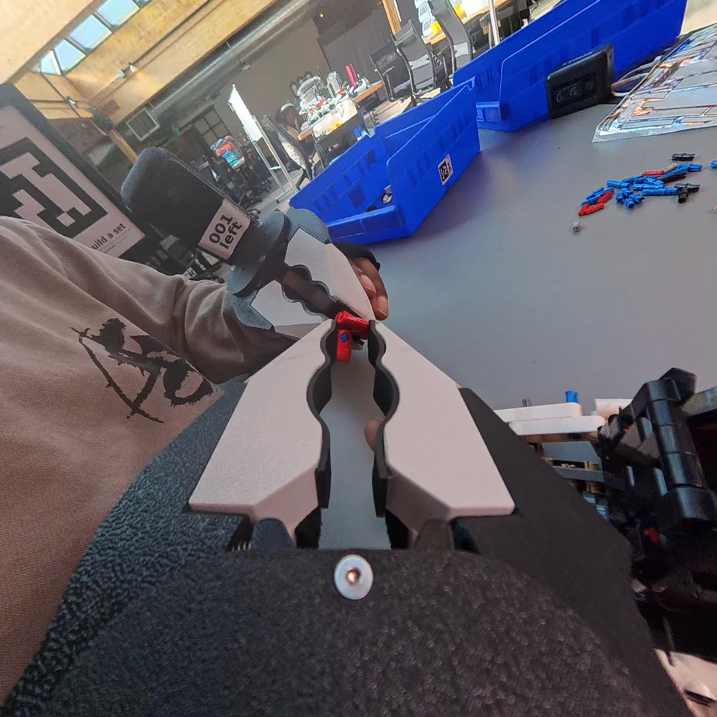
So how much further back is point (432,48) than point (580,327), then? 3.365 m.
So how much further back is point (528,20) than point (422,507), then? 2.599 m.
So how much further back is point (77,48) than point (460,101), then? 4.027 m.
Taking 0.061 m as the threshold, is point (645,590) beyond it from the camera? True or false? True.
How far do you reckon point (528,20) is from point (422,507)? 4.144 m.
